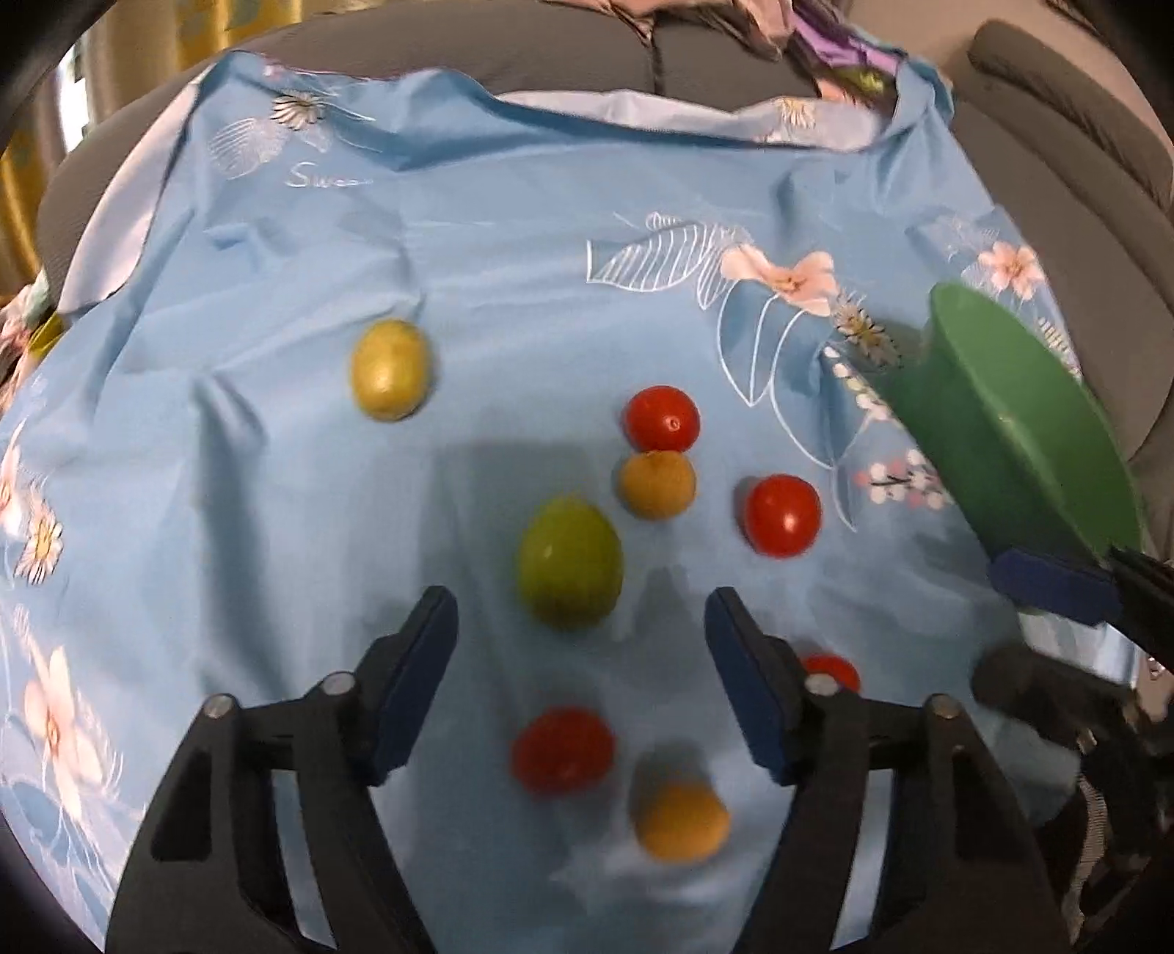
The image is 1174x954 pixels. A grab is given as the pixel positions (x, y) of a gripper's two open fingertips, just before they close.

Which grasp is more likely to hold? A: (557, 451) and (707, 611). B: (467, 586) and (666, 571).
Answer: B

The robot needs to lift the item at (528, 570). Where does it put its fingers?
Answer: [[484, 567], [649, 576]]

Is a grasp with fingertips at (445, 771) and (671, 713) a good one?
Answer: Yes

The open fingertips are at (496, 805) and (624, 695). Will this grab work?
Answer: Yes

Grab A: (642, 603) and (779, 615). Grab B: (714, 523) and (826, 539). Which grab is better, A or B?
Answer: B

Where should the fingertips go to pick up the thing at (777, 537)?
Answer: [[727, 477], [817, 578]]

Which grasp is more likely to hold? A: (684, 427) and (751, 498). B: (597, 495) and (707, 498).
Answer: B

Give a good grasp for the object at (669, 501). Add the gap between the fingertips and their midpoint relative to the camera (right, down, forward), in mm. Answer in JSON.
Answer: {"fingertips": [[583, 491], [716, 491]], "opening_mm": 51, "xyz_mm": [24, 4, 165]}

